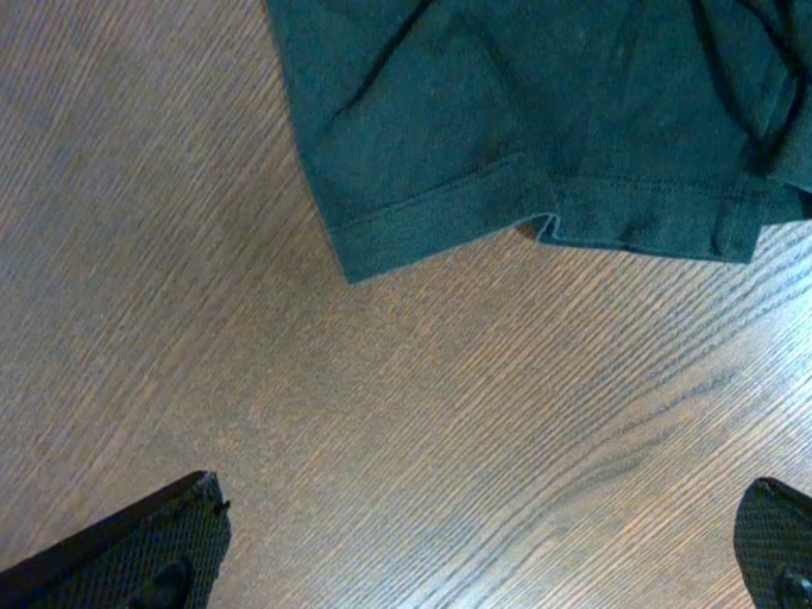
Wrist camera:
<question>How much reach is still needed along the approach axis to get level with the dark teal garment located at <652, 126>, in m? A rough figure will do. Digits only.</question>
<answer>0.13</answer>
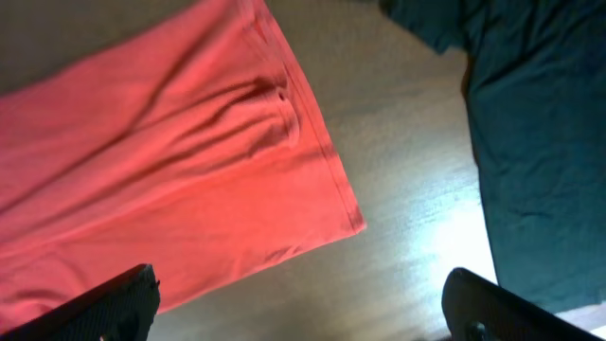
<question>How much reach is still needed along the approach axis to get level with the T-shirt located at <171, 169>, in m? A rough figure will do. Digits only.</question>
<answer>0.25</answer>
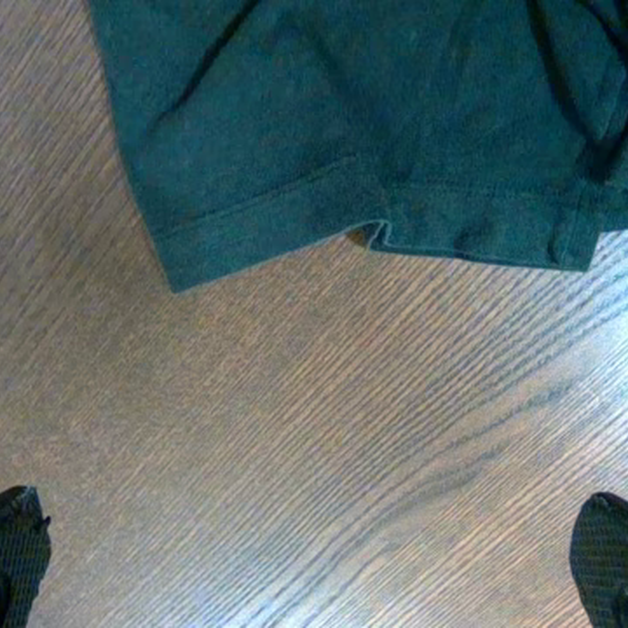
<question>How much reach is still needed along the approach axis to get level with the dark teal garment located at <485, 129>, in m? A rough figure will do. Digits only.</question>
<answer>0.13</answer>
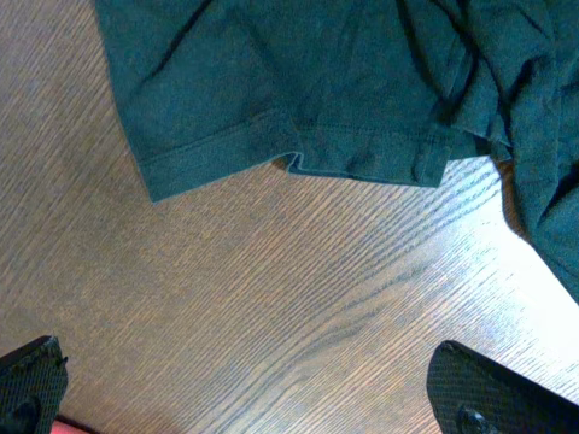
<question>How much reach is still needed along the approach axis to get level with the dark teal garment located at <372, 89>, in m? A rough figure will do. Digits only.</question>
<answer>0.13</answer>
